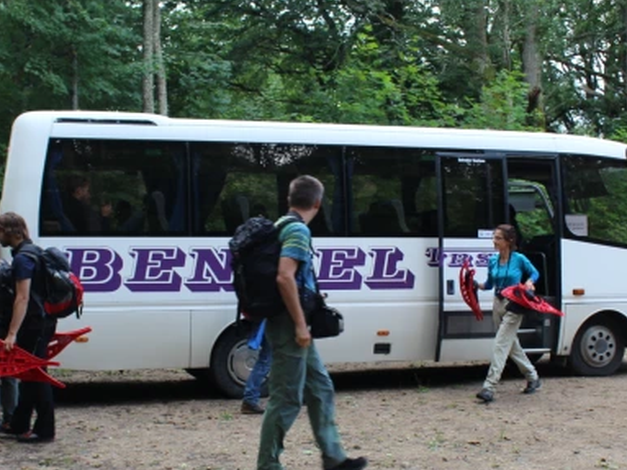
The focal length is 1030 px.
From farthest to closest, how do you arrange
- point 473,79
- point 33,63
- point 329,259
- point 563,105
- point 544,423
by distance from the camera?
point 563,105 > point 473,79 > point 33,63 > point 329,259 > point 544,423

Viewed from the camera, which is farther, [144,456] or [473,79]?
[473,79]

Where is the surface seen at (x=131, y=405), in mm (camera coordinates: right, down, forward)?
(-1823, 1708, 10272)

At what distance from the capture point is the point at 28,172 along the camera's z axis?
9.68m

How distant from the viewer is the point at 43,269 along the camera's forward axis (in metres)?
7.64

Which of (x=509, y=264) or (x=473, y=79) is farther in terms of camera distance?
(x=473, y=79)

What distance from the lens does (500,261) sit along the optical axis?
10079 millimetres

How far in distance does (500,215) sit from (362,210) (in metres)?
1.60

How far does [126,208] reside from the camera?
9911 mm

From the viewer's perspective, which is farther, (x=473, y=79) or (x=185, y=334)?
(x=473, y=79)

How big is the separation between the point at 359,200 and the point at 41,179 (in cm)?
319

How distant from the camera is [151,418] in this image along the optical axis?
9367mm

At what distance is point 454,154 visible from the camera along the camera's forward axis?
36.5 feet

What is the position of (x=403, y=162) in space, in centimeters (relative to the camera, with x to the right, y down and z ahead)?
(95, -75, 1094)

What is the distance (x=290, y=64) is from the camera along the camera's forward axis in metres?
25.7

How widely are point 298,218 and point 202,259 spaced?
4.17 m

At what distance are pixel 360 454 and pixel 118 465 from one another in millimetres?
1775

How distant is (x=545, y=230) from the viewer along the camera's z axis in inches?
454

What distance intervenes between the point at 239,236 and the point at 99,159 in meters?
4.27

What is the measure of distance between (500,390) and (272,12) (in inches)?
625

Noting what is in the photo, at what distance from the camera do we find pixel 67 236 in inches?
382

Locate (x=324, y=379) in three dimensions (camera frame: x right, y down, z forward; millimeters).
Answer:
(69, 871, 6198)

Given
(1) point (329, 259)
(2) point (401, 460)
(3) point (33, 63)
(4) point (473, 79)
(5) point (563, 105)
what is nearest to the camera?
(2) point (401, 460)
